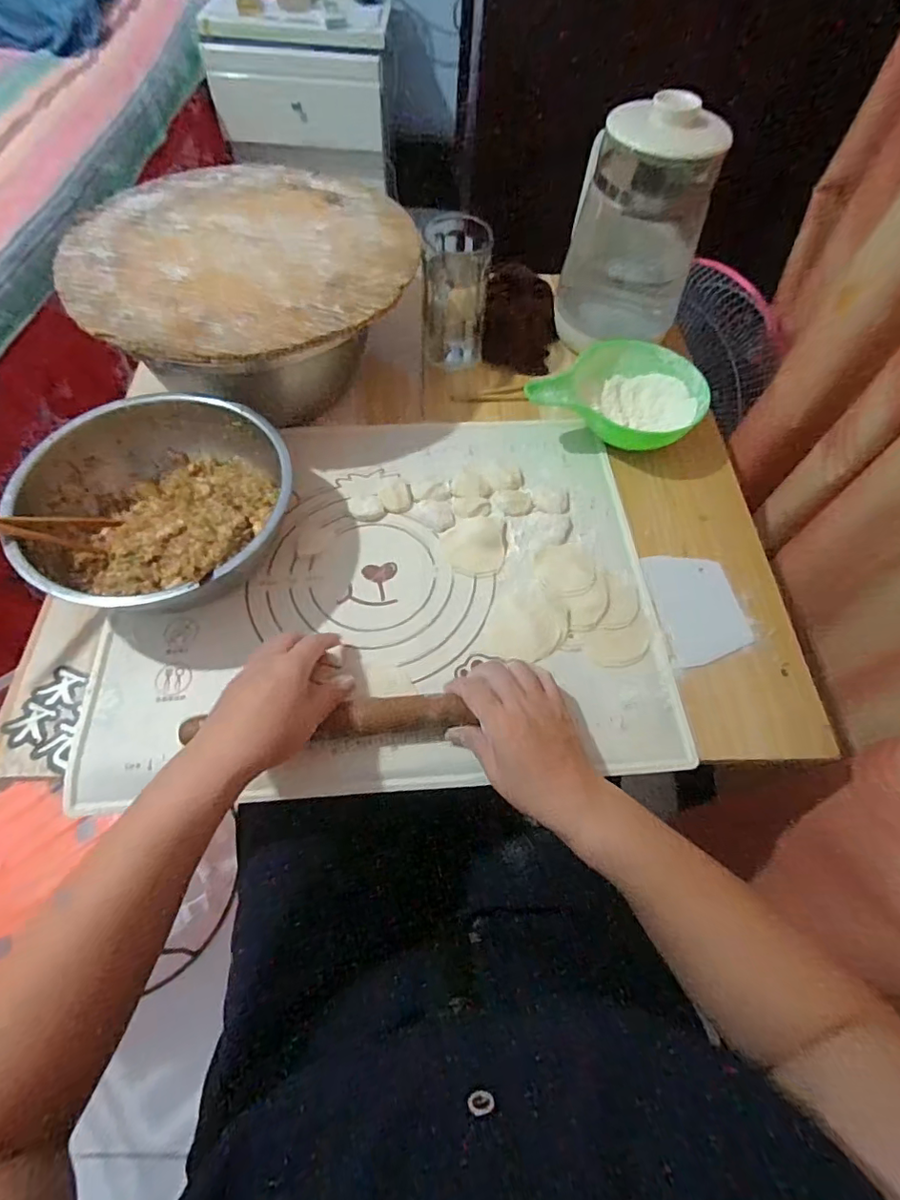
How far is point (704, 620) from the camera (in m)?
0.510
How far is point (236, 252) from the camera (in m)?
0.550
